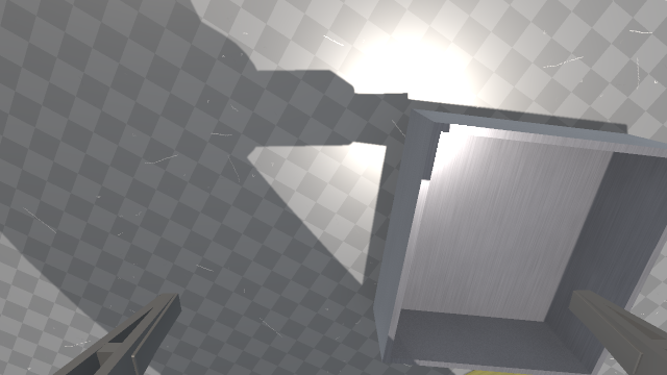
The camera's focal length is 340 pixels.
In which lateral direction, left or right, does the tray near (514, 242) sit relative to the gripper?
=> Easy: right.
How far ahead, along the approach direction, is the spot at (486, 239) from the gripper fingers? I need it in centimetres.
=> About 12.6cm, forward only.
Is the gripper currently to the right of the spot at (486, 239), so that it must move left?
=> nope
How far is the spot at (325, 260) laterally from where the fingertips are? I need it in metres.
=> It's 0.017m left.
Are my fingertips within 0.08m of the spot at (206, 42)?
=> nope
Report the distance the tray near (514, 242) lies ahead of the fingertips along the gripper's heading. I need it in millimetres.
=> Around 126mm to go.
